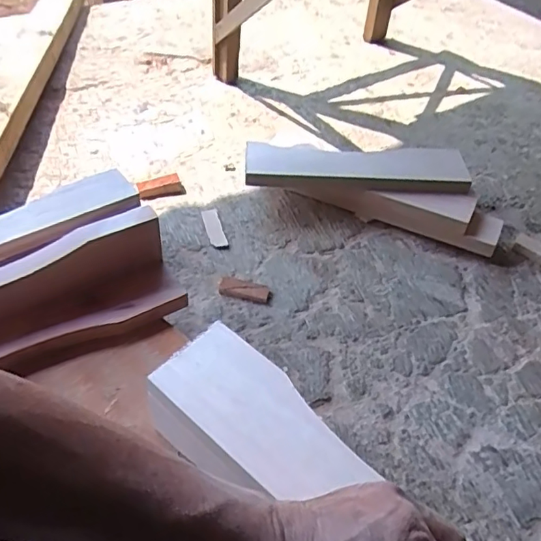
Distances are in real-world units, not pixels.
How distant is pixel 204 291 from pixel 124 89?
539 millimetres

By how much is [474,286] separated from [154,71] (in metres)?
0.768

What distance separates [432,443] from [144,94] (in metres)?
0.804

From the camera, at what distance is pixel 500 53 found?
1.227m

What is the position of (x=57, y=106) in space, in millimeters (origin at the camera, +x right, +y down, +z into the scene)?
(-400, -307, 974)

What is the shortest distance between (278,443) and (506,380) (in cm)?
35.8

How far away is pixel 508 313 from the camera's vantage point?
2.263 feet

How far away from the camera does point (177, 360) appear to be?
0.437 meters

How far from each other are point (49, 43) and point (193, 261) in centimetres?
60.6

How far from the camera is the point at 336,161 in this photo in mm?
748

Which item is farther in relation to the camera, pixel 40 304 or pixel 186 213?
pixel 186 213

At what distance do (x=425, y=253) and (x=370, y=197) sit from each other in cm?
11.4

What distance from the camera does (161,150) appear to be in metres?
0.894

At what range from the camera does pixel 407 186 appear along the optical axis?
0.749 meters

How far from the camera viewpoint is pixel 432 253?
0.760 m

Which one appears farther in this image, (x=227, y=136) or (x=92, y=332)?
(x=227, y=136)

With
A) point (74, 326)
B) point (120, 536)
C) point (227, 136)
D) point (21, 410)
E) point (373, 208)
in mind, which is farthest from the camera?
point (227, 136)

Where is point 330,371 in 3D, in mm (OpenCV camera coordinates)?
(71, 120, 614)

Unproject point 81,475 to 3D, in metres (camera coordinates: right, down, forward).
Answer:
(-0.088, 0.095, 0.241)

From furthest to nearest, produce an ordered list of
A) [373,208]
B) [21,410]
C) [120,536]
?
[373,208]
[120,536]
[21,410]

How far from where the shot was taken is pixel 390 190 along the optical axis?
0.743 m

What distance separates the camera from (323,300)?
688 millimetres

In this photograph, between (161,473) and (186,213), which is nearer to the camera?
(161,473)
